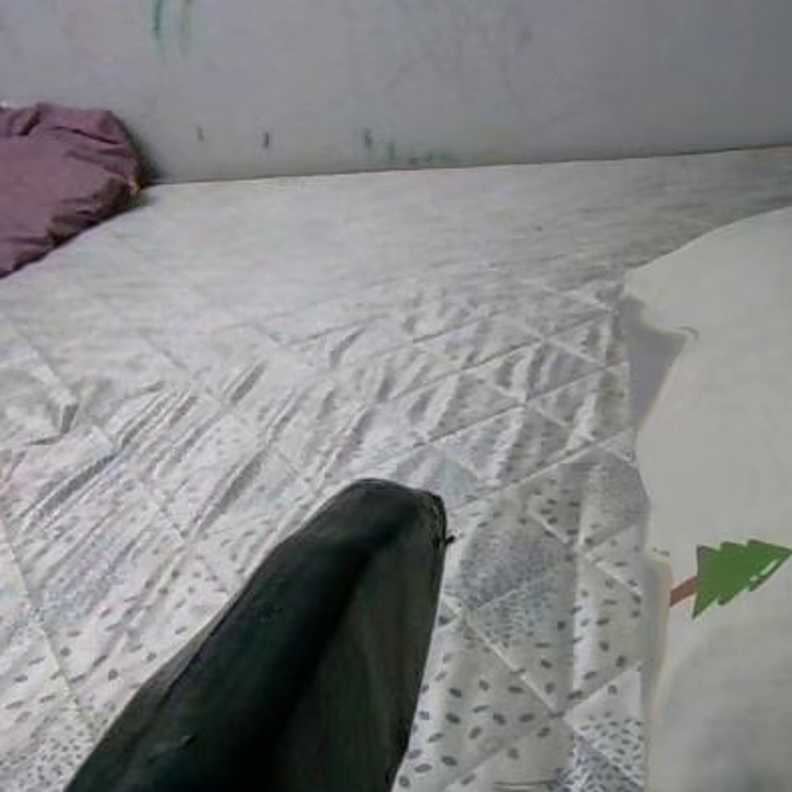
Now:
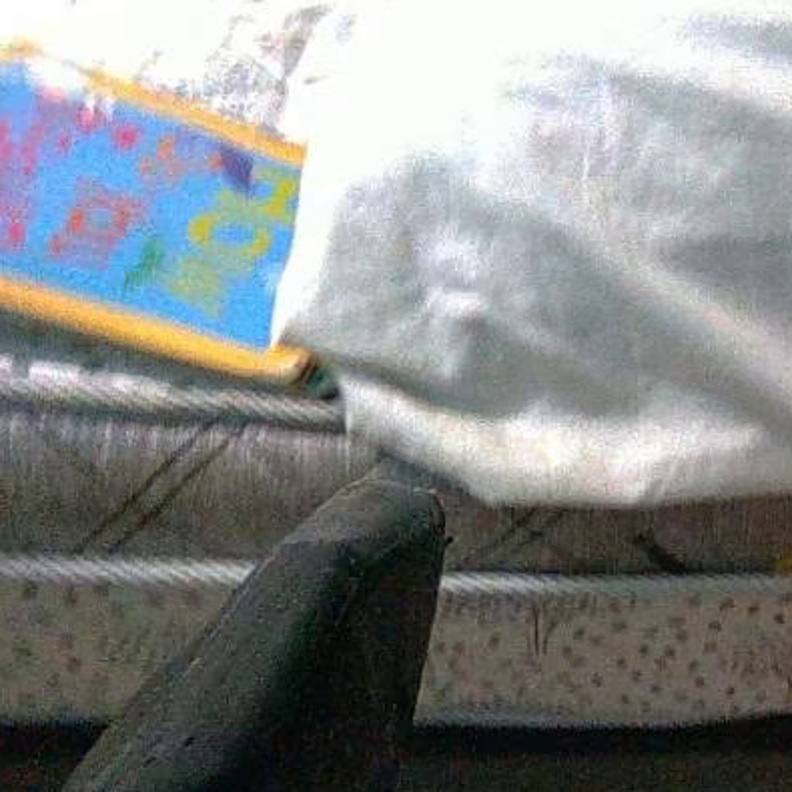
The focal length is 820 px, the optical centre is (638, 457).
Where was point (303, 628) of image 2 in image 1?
on the gripper
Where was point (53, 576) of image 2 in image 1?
out of view
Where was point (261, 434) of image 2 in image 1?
out of view
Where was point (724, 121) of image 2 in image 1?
out of view
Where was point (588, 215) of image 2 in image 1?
out of view
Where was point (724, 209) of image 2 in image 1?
out of view
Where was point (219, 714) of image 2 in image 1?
on the gripper
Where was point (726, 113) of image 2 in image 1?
out of view
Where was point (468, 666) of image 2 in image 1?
out of view
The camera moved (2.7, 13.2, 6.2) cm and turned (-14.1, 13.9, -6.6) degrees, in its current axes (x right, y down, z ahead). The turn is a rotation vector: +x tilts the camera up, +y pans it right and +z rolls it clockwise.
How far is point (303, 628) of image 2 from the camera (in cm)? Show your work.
Match in image 1: it moves with the camera, so can't triangulate
Depth ~ 6.4 cm
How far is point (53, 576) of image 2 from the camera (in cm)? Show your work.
Match in image 1: out of view, so can't triangulate
Depth ~ 31.6 cm
